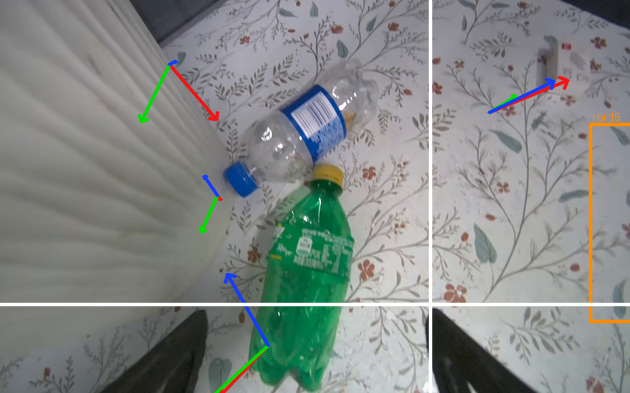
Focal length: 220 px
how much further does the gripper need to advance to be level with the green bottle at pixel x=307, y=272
5.8 cm from the fingertips.
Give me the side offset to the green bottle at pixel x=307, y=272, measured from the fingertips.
Just about 0.4 cm to the left.
